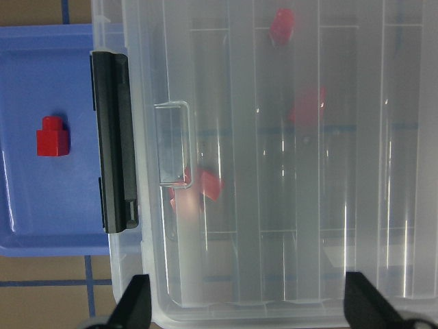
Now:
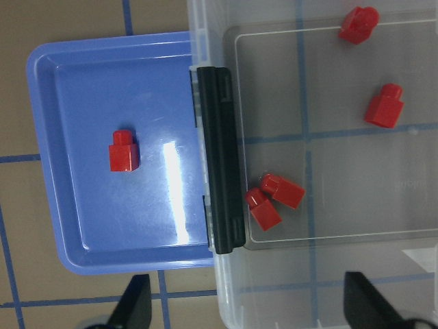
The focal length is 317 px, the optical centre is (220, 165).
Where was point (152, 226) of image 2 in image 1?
[80, 212]
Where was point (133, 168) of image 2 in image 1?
[61, 154]
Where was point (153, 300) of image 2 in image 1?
[80, 286]
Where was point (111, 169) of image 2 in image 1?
[38, 153]
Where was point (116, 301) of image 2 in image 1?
[42, 286]
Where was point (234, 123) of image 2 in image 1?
[129, 107]
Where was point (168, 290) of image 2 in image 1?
[93, 277]
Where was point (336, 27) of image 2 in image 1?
[263, 28]
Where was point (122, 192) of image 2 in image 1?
[52, 177]
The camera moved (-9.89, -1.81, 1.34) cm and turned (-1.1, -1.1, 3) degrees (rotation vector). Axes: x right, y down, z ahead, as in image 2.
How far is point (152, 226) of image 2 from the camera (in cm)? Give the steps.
Same point in image 1: (80, 212)
Lens distortion: small
Without the rotation = (80, 212) rotated by (1.1, 1.1, -3) degrees = (90, 212)
Parallax in x = 90 - 152 = -62 px
Pixels from centre = 90 - 220 = -130 px
Depth = (focal length * move right - pixels from centre * move ahead) / parallax = (317 * (-9.89) - (-130) * 1.34) / (-62) = (-3135.13 - (-174.2)) / (-62) = -2960.93 / (-62) = 47.8 cm
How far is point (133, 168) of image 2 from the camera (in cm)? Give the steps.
Same point in image 1: (61, 154)
Lens distortion: small
Without the rotation = (61, 154) rotated by (1.1, 1.1, -3) degrees = (68, 156)
Parallax in x = 68 - 133 = -65 px
Pixels from centre = 68 - 220 = -152 px
Depth = (focal length * move right - pixels from centre * move ahead) / parallax = (317 * (-9.89) - (-152) * 1.34) / (-65) = (-3135.13 - (-203.68)) / (-65) = -2931.45 / (-65) = 45.1 cm
